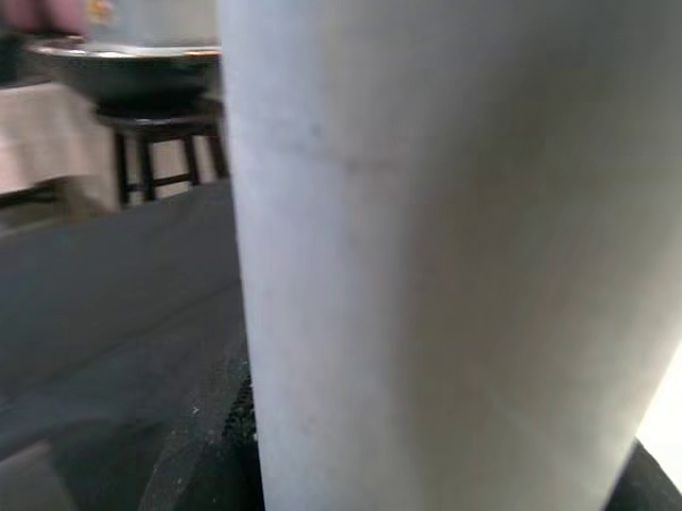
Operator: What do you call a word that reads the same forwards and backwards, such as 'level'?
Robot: A word that reads the same in both directions is called a palindrome.
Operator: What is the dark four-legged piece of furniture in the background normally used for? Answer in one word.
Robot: Sitting
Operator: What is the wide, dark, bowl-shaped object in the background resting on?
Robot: It is resting on a dark stool.
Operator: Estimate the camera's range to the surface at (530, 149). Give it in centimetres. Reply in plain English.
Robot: Roughly 4.7cm from the viewpoint.
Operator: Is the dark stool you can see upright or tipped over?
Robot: The stool is upright.
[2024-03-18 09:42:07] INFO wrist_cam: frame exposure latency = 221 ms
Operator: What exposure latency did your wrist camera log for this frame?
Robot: The logged exposure latency was 221 ms.
